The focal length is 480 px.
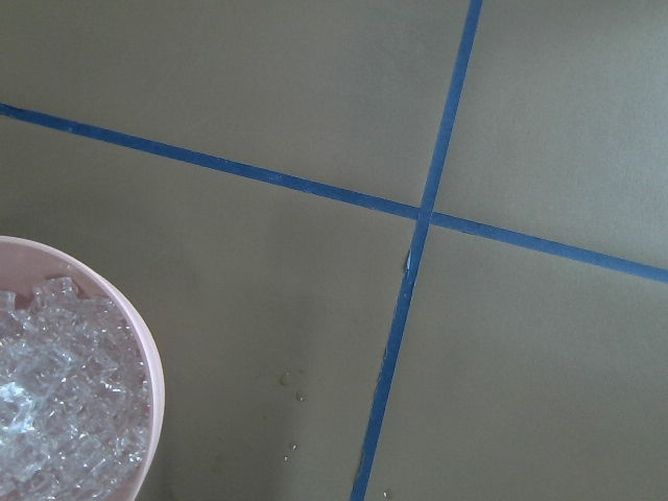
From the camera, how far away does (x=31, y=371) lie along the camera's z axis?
31.6 centimetres

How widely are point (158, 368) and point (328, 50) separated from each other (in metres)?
0.28

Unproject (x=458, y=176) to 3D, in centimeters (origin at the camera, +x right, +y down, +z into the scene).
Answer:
(9.8, -5.7, 38.2)

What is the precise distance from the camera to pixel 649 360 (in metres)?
0.37

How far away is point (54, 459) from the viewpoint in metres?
0.30

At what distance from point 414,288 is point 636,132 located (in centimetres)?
22.1

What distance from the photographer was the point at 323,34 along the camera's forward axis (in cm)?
39.6

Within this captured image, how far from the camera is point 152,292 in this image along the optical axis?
369 millimetres

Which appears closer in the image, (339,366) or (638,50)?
(339,366)

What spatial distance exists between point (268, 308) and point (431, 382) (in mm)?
135

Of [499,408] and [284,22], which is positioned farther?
[284,22]

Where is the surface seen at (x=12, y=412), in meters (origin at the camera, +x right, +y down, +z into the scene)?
(-0.206, 0.104, 0.306)

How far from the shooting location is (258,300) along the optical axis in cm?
36.9

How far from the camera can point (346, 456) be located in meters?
0.36

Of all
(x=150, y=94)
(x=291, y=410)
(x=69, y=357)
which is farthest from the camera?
(x=150, y=94)

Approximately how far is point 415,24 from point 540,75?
0.360 ft

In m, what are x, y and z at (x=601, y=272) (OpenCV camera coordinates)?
(0.207, 0.019, 0.375)

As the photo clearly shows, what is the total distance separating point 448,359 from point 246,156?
0.22 metres

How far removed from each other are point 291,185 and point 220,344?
0.441ft

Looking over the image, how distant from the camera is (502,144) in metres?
0.39

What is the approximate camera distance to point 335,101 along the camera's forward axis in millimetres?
389

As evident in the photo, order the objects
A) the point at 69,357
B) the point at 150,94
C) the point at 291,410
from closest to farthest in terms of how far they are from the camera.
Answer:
1. the point at 69,357
2. the point at 291,410
3. the point at 150,94
